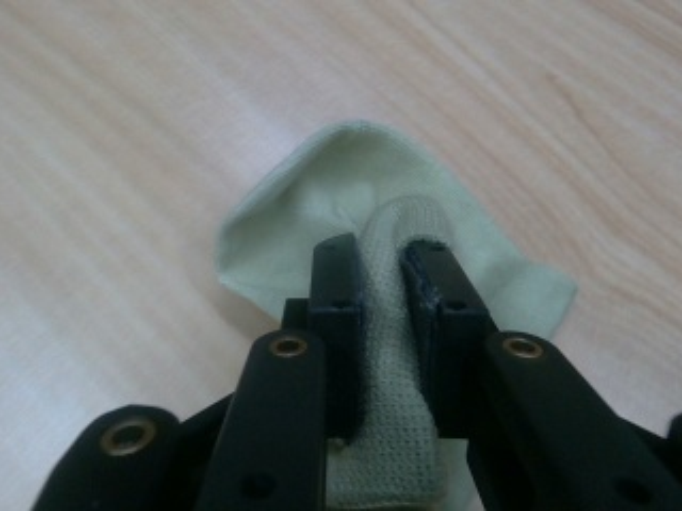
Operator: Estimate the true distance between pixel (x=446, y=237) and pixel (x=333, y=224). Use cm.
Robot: That's roughly 2.4 cm.
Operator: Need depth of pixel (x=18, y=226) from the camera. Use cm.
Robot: Around 11.4 cm.
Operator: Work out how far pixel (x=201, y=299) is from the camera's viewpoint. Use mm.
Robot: Pixel (x=201, y=299) sits about 112 mm away.
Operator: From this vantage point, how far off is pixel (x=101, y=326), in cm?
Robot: Pixel (x=101, y=326) sits about 10.7 cm away.
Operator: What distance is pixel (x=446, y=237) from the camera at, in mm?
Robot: It's roughly 98 mm from the lens.
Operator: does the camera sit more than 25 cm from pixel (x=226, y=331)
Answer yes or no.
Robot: no
